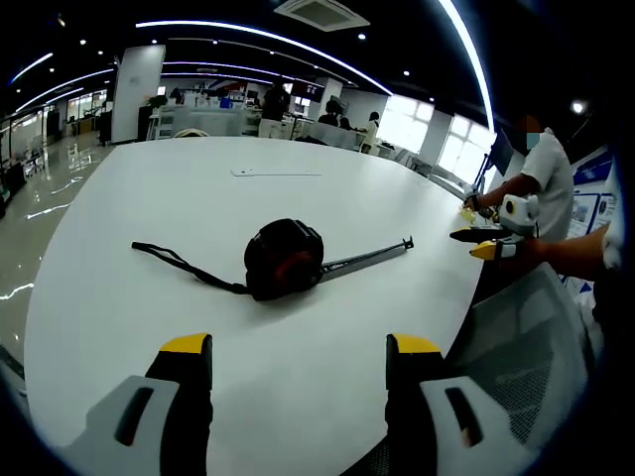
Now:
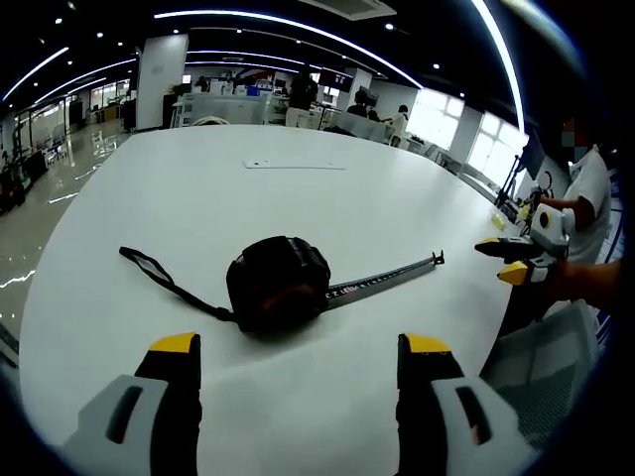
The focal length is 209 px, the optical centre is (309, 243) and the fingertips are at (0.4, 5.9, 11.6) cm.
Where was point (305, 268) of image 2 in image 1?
[308, 239]
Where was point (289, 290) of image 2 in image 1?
[297, 257]
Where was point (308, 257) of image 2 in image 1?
[309, 232]
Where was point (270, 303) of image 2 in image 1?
[281, 271]
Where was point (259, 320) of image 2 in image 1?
[271, 289]
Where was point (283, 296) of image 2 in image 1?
[292, 264]
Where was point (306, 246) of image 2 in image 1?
[305, 226]
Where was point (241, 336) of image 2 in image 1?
[255, 304]
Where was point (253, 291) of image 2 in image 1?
[269, 261]
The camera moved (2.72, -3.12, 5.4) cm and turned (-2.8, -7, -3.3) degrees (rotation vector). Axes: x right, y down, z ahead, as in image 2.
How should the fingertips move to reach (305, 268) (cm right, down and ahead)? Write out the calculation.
Same point in image 1: (308, 239)
Lens distortion: small
Without the rotation = (308, 239) rotated by (2.8, 7, 3.3) degrees = (334, 229)
Parallax in y = 229 - 268 = -39 px
Pixels from centre = 229 - 243 = -14 px
Depth = (focal length * move down - pixels from centre * move ahead) / parallax = (209 * (-3.12) - (-14) * 5.4) / (-39) = (-652.08 - (-75.6)) / (-39) = -576.48 / (-39) = 14.8 cm
Right of the camera = (x - centre x) * depth / focal length = (305 - 309) * 14.8 / 209 = -0.3 cm
Down from the camera = (y - centre y) * depth / focal length = (268 - 243) * 14.8 / 209 = 1.8 cm
From the fingertips = (right, down, depth) - fingertips = (-0.3, 1.8, 14.8) - (0.4, 5.9, 11.6) = (-0.7, -4.1, 3.2) cm
Between the fingers? no
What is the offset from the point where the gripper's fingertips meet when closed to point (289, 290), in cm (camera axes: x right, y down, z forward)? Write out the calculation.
Same point in image 1: (297, 257)
Lens distortion: small
Without the rotation = (297, 257) rotated by (2.8, 7, 3.3) degrees = (322, 247)
Parallax in y = 247 - 290 = -43 px
Pixels from centre = 247 - 243 = 4 px
Depth = (focal length * move down - pixels from centre * move ahead) / parallax = (209 * (-3.12) - 4 * 5.4) / (-43) = (-652.08 - 21.6) / (-43) = -673.68 / (-43) = 15.7 cm
Right of the camera = (x - centre x) * depth / focal length = (289 - 309) * 15.7 / 209 = -1.5 cm
Down from the camera = (y - centre y) * depth / focal length = (290 - 243) * 15.7 / 209 = 3.5 cm
From the fingertips = (right, down, depth) - fingertips = (-1.5, 3.5, 15.7) - (0.4, 5.9, 11.6) = (-1.9, -2.4, 4.1) cm
Between the fingers? no
